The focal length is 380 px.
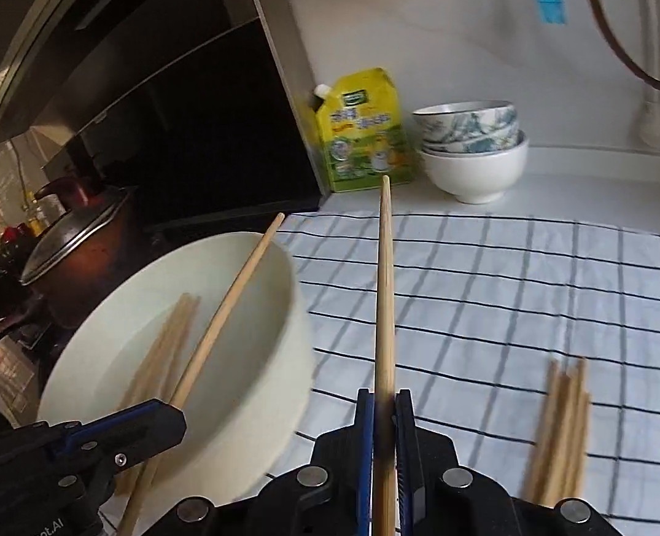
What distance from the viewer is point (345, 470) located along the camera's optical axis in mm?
77

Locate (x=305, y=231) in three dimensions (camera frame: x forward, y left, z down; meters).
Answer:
(0.474, 0.031, -0.046)

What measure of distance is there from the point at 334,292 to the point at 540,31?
40.7 centimetres

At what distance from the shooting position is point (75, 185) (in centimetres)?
43.5

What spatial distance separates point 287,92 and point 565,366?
1.482 ft

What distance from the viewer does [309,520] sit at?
64mm

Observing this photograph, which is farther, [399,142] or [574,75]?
[399,142]

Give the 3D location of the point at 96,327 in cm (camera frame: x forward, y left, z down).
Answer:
(36.2, 26.4, 5.6)

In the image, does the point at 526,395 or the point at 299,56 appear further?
the point at 299,56

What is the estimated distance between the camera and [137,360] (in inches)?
14.06

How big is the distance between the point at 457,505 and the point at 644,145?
1.743ft

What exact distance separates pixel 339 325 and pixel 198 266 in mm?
175

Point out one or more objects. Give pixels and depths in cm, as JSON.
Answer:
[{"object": "bowl", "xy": [281, 364], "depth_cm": 21.7}]

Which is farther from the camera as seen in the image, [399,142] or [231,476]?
[399,142]

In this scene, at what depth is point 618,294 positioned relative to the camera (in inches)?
9.88

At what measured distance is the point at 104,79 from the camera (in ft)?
1.876

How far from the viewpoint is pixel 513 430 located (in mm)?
200

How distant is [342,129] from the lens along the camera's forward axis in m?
0.531
